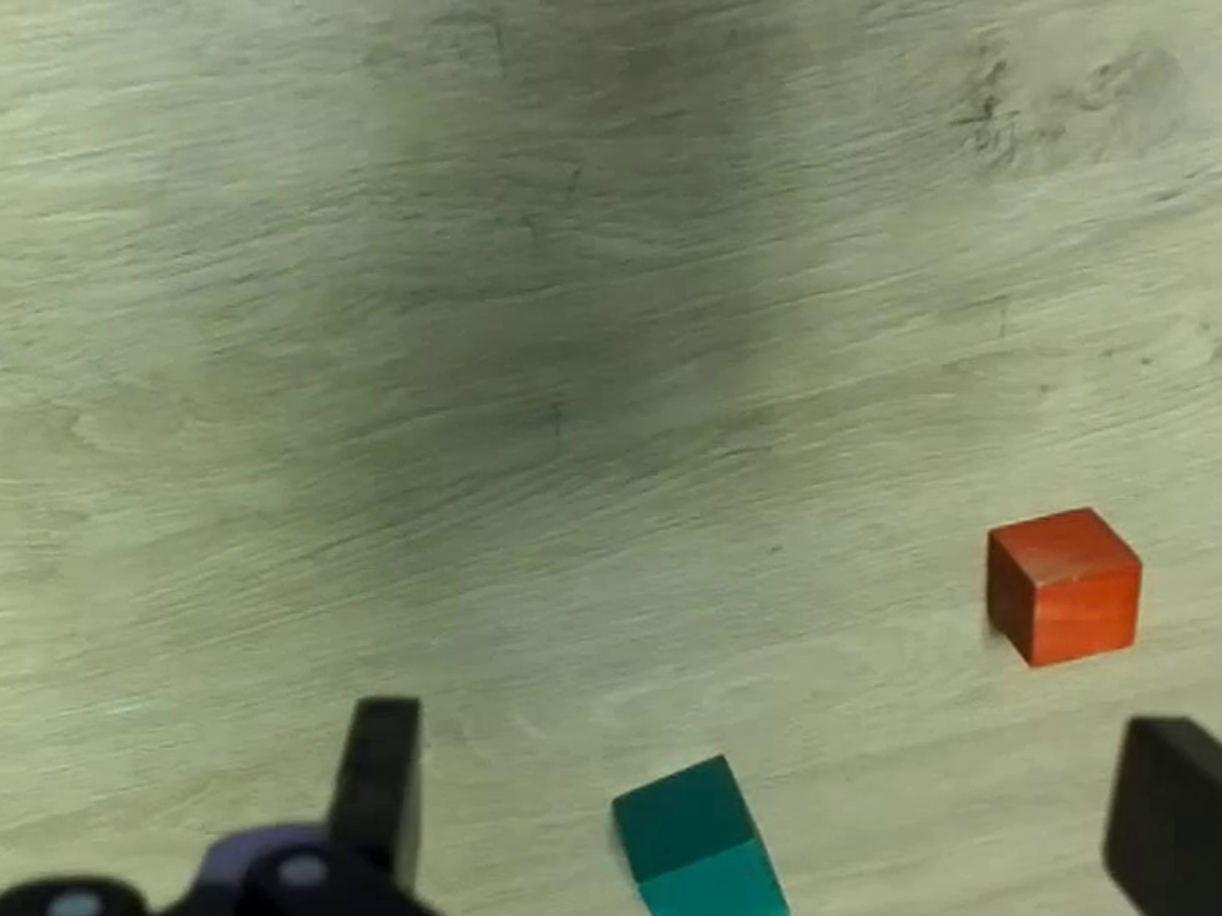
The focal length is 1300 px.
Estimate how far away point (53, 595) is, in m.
0.440
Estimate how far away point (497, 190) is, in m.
0.380
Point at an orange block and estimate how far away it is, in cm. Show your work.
Location: (1065, 566)
Edge pixels: (988, 603), (1141, 569)
Size in pixels = √((1141 - 988)² + (603 - 569)²) = 157 px
Physical size ≈ 5.3 cm
Distance from the camera = focal length · physical size / size in pixels = 1300 · 5.3 / 157 = 43.9 cm
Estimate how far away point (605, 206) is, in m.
0.387
